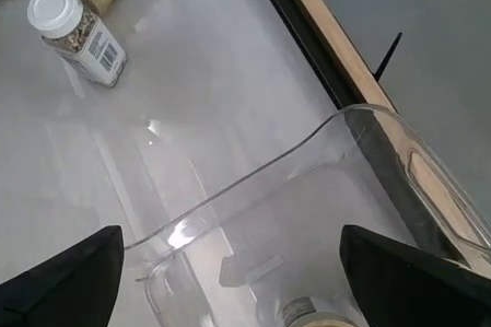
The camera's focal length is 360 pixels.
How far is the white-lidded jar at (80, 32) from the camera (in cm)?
33.3
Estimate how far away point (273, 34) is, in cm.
37.2
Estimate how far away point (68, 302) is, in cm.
7.2
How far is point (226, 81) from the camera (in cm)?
37.2
